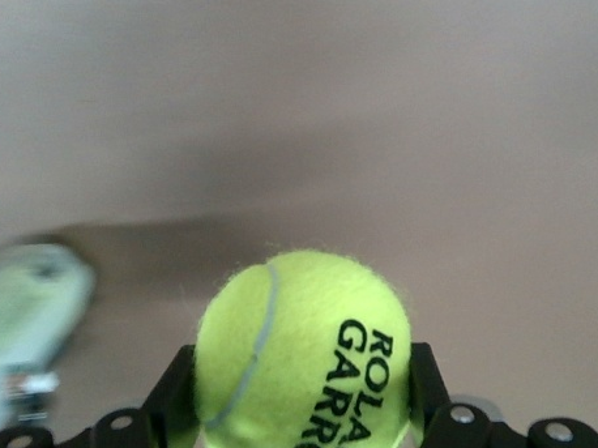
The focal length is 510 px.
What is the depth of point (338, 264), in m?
0.142
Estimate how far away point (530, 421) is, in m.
0.494
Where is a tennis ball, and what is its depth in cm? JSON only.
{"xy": [304, 335], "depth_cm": 12.3}
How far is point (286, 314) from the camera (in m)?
0.125
